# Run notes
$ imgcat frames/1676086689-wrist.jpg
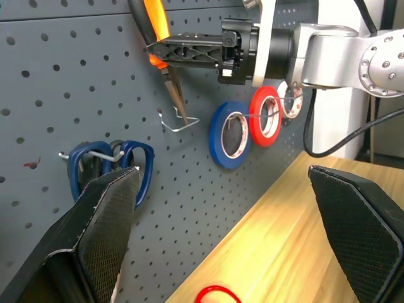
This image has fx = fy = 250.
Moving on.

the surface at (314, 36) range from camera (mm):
214
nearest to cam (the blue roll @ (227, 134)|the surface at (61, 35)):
surface at (61, 35)
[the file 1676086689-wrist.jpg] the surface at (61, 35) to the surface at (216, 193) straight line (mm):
310
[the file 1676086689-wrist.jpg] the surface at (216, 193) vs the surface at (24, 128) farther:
surface at (216, 193)
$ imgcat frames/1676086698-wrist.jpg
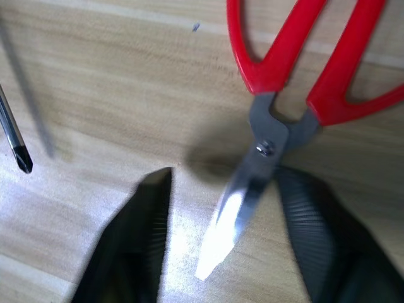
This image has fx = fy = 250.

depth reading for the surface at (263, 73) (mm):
96
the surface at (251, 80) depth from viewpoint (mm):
97
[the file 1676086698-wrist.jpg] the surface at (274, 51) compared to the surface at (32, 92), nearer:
surface at (274, 51)
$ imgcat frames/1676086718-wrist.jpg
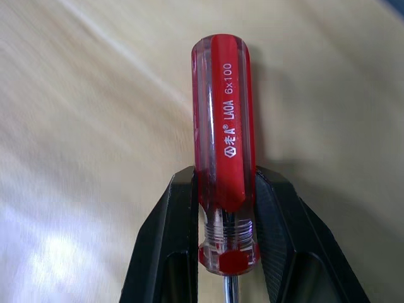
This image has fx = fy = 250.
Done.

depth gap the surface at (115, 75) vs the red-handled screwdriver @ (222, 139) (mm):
28
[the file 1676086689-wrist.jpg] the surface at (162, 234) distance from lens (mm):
349
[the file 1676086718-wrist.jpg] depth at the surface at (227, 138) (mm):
88
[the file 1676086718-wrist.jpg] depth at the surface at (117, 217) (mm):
107
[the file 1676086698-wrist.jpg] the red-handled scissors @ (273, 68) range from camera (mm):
95
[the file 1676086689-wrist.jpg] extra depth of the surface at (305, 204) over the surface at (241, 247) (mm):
71
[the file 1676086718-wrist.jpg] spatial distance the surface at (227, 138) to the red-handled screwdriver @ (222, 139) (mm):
2
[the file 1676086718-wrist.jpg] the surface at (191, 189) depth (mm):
80
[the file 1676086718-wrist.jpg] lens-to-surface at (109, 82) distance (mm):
116
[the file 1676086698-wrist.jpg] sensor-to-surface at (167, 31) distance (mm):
107
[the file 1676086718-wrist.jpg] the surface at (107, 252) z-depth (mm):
105
